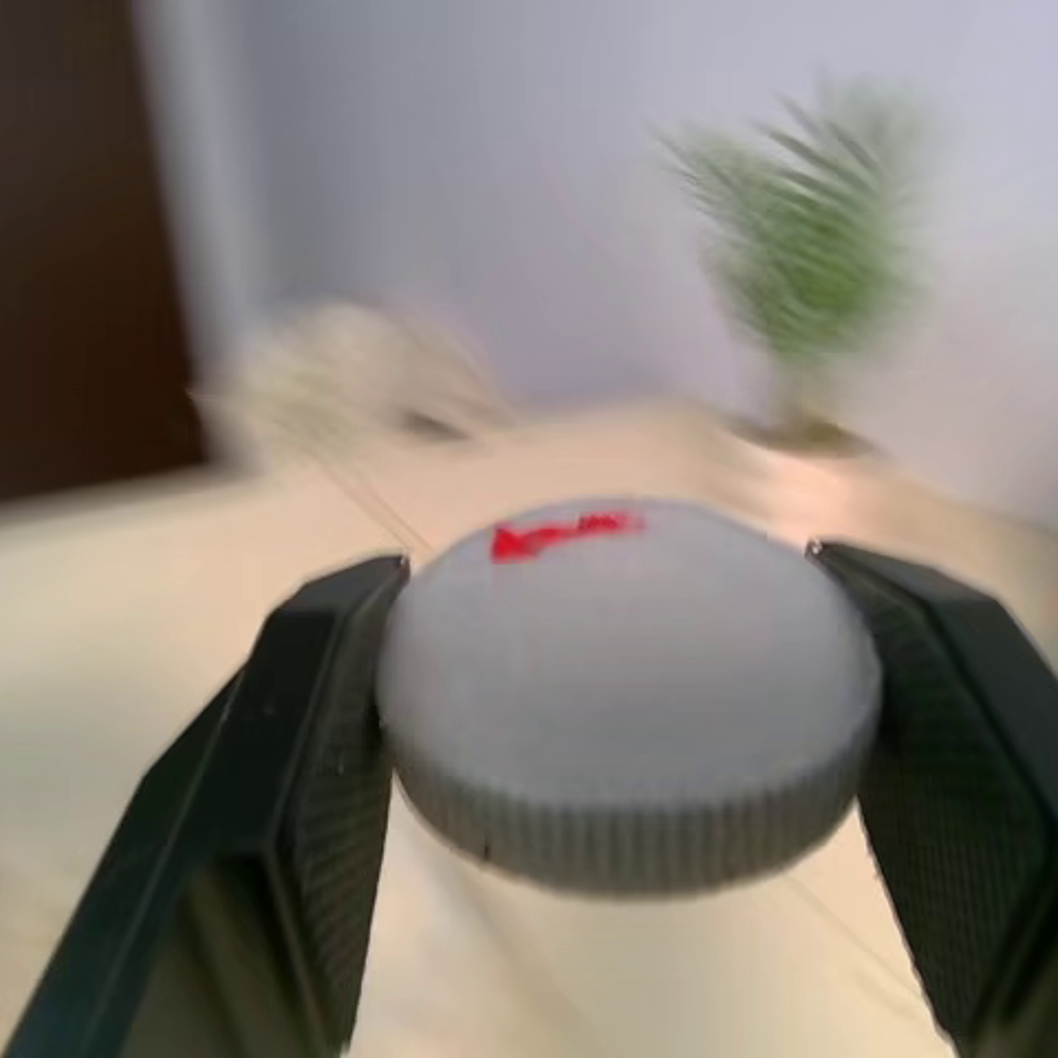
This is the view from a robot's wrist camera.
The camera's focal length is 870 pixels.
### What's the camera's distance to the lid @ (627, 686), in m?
0.076 meters.

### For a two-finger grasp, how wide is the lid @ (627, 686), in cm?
4.5 centimeters.

